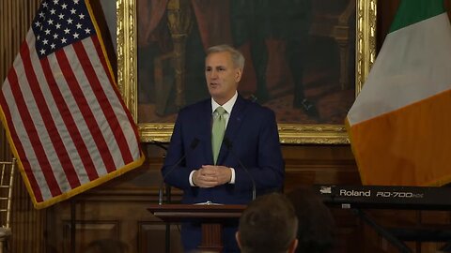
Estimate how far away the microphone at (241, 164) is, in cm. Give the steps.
Edges: (226, 136), (256, 197)
Physical size across the line of sight: about 41.8 cm
Size in the image = sqrt((256 - 226)^2 + (197 - 136)^2) = 68 px
Focal length: about 1880 px
Distance = focal length * physical size / size in the image = 1880 * 41.8 / 68 = 1155.6 cm
